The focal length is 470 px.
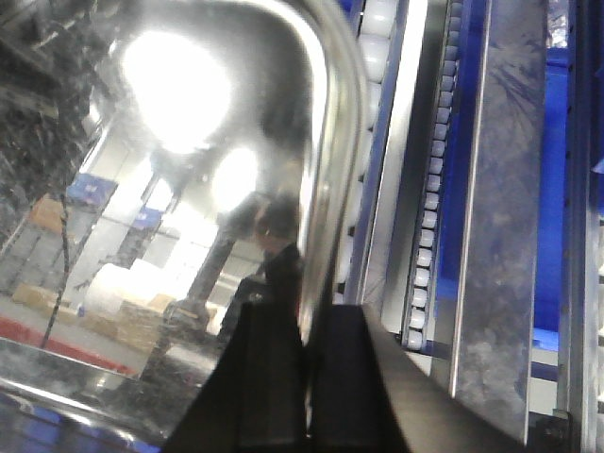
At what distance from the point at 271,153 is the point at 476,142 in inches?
5.85

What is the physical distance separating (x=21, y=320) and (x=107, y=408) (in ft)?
0.244

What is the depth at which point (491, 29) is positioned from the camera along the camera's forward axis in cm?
29.3

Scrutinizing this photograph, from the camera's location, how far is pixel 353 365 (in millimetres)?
93

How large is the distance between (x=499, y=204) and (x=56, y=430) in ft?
0.951

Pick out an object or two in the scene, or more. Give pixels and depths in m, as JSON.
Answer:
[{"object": "tray", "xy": [171, 142], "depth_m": 0.191}]

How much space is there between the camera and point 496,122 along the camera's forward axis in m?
0.265

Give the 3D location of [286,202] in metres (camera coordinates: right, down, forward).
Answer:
(-0.006, -0.003, 0.171)

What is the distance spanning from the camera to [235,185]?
0.609ft

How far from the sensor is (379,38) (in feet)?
1.155

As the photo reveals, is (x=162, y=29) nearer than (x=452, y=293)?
Yes

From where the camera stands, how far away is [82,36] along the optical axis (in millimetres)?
184

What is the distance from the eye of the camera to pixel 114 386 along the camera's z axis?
27.5 cm

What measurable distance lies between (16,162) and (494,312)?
0.241 m

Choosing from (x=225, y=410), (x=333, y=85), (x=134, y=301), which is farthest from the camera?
(x=134, y=301)

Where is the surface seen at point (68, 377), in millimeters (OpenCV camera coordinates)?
(-138, 98, 279)

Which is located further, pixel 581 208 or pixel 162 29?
pixel 581 208

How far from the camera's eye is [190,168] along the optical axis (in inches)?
7.56
